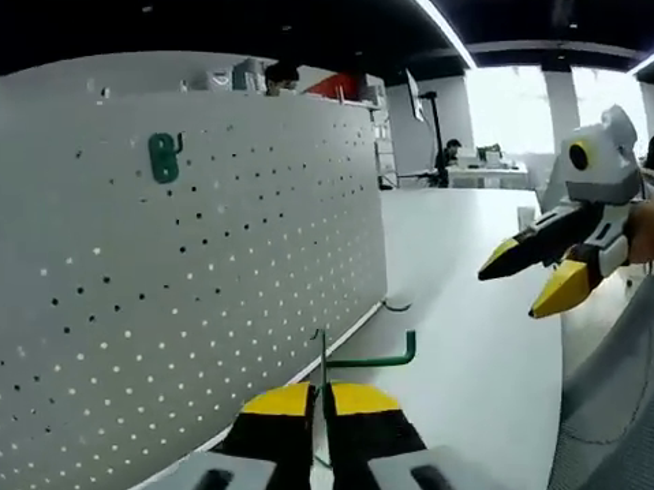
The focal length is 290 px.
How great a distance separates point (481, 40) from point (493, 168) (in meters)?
2.30

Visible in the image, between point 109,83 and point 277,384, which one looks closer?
point 277,384

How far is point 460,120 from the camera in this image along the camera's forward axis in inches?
182.92

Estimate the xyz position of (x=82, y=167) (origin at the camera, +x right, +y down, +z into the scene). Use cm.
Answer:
(-18.8, -6.1, 15.8)

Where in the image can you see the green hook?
(391, 361)

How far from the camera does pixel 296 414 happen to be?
3.05 inches

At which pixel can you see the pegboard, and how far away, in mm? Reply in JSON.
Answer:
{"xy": [146, 311], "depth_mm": 213}

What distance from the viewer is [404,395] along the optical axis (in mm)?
323

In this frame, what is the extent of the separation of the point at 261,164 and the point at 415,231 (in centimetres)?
80.2

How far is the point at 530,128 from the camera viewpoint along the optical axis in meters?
4.03

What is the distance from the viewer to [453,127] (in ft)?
15.59

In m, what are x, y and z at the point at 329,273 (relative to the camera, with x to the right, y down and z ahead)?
(0.004, 0.041, 0.417)

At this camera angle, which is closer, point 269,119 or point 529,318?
point 269,119

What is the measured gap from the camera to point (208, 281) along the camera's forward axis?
26.4 cm

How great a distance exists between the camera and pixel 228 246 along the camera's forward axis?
0.28 metres

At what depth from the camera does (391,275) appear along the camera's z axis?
2.241ft

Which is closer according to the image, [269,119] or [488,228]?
[269,119]

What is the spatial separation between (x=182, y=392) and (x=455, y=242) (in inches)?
32.14

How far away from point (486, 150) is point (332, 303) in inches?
156.42
